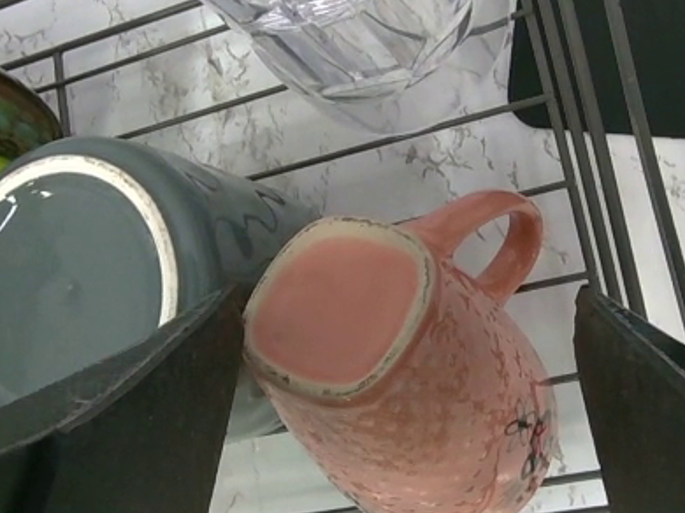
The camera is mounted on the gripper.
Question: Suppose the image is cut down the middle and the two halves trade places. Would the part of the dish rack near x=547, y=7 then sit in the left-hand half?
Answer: yes

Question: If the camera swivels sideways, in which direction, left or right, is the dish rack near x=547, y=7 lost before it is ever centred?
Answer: left

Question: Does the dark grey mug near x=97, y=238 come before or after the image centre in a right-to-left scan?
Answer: after

